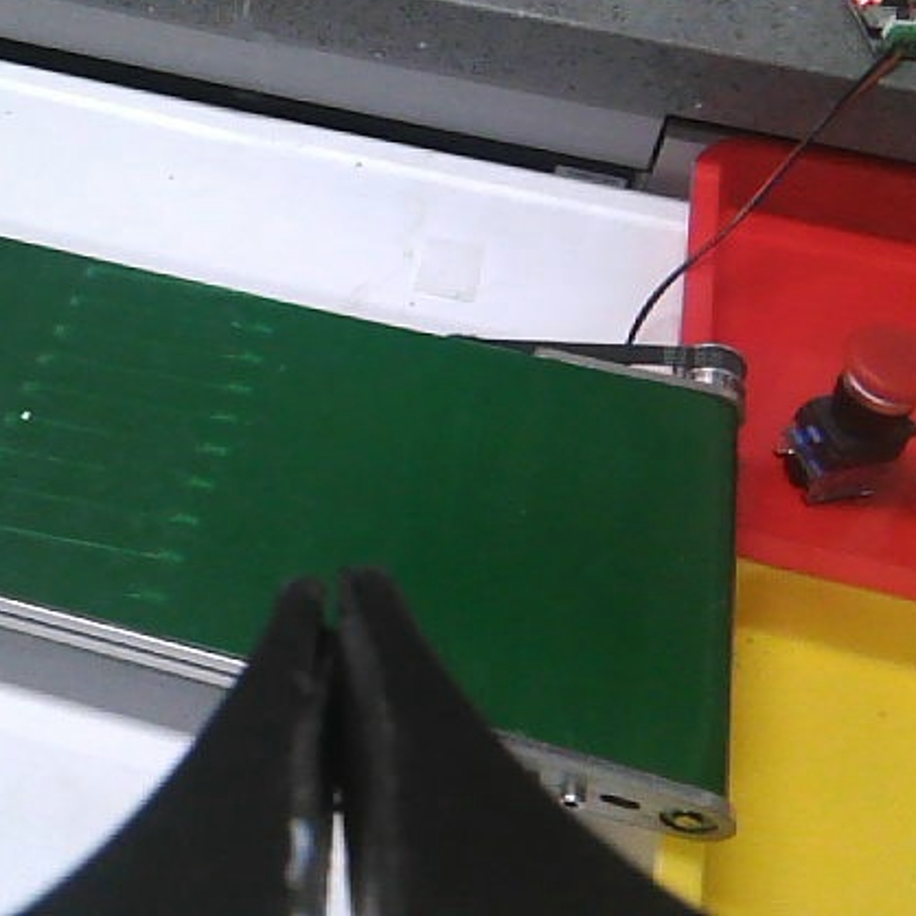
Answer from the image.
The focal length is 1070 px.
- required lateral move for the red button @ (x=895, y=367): right
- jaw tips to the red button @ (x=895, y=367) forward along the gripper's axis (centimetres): 27.5
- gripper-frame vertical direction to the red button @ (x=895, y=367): down
